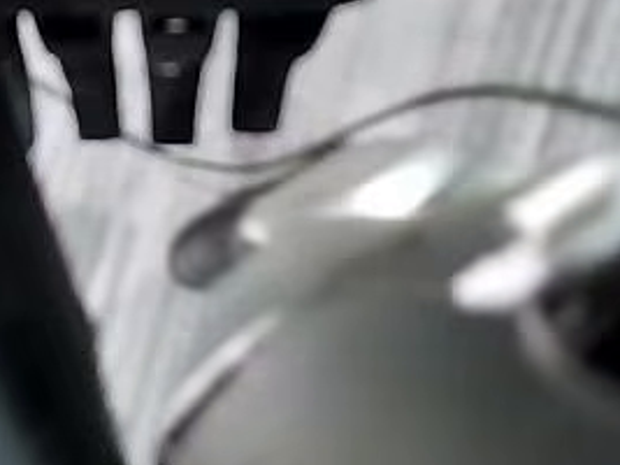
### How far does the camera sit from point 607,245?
~9.6 centimeters

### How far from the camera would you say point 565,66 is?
~64.3 centimeters

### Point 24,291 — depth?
~7.4 centimeters

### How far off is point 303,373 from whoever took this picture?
~11.4 centimeters

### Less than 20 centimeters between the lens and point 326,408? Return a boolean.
true

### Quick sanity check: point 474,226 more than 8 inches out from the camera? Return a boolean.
false

